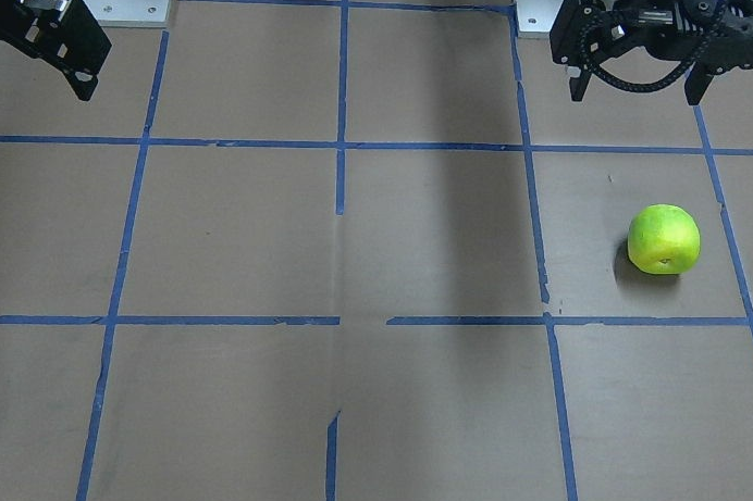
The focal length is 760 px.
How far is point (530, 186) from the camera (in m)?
0.95
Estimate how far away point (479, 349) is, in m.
0.84
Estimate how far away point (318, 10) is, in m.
1.08
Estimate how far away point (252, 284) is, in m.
0.87
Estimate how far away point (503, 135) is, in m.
0.99
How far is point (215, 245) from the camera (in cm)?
89.5
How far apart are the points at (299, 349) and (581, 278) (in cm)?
33.7
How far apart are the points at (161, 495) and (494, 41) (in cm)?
71.0
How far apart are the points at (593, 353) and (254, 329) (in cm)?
37.8
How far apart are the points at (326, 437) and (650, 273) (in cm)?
42.0
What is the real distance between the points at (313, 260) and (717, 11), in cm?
57.5
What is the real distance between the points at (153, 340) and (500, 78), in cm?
55.9
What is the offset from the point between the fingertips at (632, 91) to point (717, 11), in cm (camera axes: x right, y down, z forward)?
-1.3, -1.4, -19.2
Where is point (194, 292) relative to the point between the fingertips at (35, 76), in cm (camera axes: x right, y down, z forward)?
5.4, 20.0, 26.4
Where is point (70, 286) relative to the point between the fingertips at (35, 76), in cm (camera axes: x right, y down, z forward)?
-8.7, 19.2, 26.3
